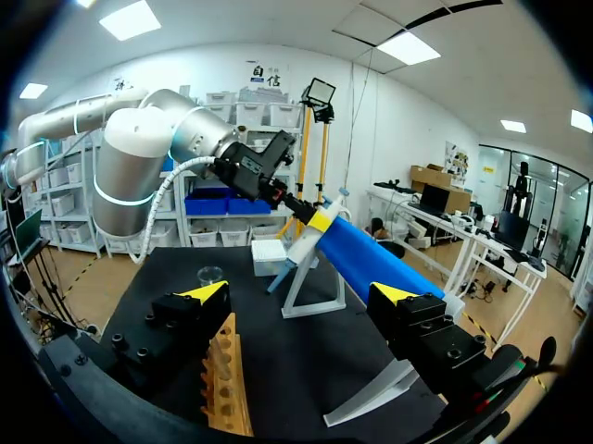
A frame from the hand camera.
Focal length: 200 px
The surface at (370, 138) is at a depth of two hundred fifty-five centimetres.
The surface at (289, 87) is more remote from the camera than the surface at (244, 132) by fifty-seven centimetres.
In camera coordinates, the surface at (359, 102) has a depth of two hundred thirty-two centimetres.
Of the surface at (233, 115) and the surface at (159, 253), the lower depth value goes to the surface at (159, 253).
